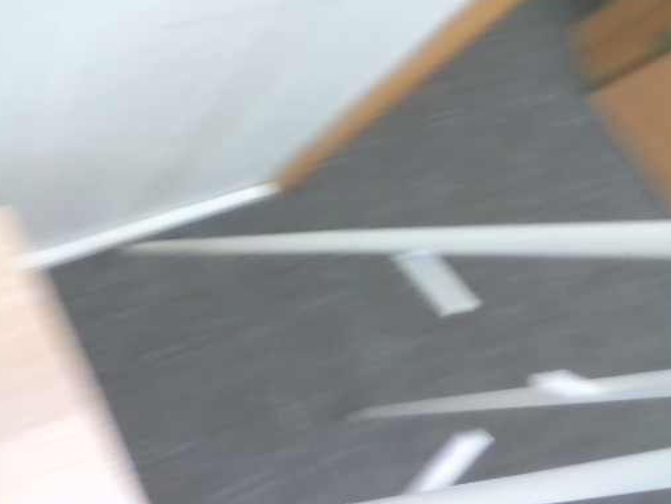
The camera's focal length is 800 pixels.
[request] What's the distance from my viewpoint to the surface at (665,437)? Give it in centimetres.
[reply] 176.1 cm
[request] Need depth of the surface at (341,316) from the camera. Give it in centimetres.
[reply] 150.6 cm
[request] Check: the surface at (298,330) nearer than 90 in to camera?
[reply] yes
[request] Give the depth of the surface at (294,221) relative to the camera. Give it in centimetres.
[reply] 150.3 cm
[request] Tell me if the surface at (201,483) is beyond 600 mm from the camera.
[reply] yes
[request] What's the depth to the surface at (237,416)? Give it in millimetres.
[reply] 1381 mm
